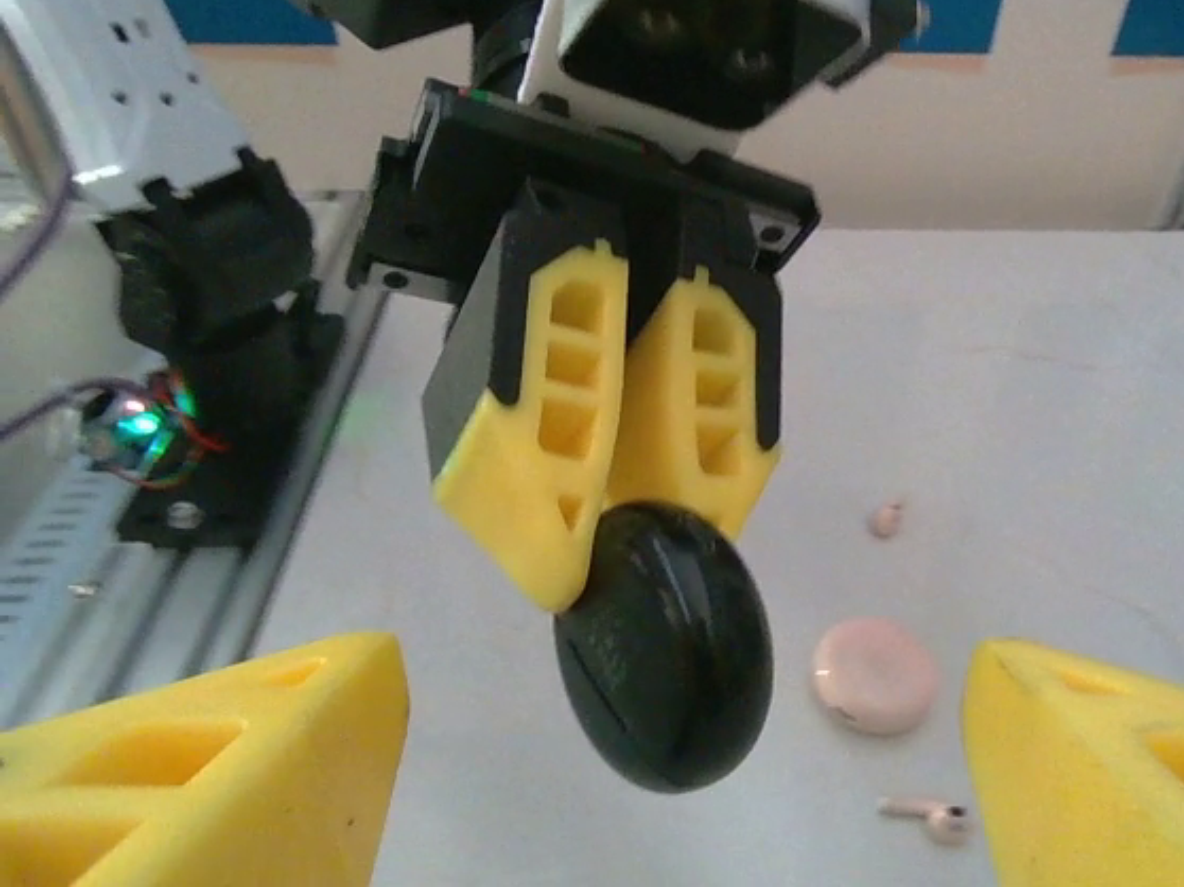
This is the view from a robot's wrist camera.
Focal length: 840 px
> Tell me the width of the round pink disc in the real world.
0.050 metres, roughly.
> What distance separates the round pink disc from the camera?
It's 0.337 metres away.
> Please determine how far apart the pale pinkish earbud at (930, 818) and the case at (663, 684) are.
Around 0.233 metres, point to point.
